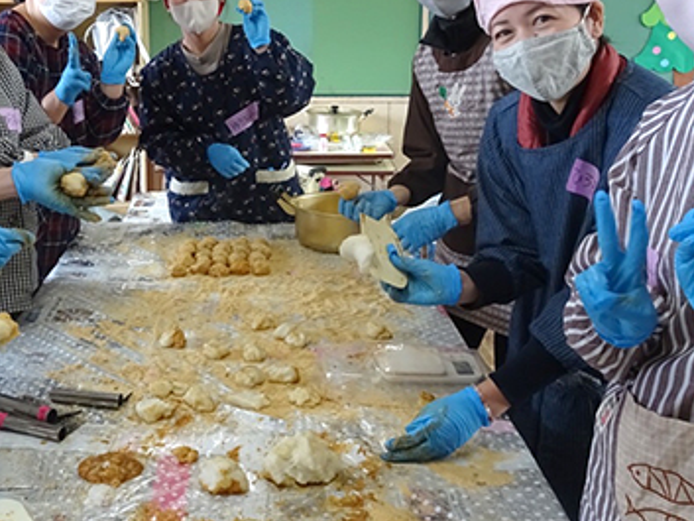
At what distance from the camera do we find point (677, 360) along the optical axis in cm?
120

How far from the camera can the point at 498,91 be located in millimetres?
2345

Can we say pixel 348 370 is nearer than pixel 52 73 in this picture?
Yes

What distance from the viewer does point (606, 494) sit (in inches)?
52.3

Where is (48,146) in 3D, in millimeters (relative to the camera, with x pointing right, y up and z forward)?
(-913, 347, 2351)

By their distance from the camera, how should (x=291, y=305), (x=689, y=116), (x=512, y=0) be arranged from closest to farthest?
(x=689, y=116), (x=512, y=0), (x=291, y=305)

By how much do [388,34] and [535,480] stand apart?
15.0 ft

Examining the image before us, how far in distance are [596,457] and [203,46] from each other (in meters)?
1.93

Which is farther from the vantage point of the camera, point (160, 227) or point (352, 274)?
point (160, 227)

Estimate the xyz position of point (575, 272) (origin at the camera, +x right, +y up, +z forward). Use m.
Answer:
(0.38, -0.02, 1.45)

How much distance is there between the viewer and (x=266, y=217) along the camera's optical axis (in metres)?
2.88

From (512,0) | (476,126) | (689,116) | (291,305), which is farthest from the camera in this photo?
(476,126)

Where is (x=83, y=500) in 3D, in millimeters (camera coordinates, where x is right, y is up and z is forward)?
(-390, -355, 1179)

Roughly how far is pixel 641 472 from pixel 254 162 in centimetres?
188

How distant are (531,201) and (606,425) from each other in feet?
1.90

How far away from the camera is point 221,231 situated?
266 cm

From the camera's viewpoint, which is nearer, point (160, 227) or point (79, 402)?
point (79, 402)

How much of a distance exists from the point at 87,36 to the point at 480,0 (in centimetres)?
338

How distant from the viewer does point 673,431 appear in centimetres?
118

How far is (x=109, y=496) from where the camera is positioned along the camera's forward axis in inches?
47.0

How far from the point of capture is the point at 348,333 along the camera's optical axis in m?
1.86

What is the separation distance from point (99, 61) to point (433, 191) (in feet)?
4.60

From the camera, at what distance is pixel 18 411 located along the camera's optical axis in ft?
4.54
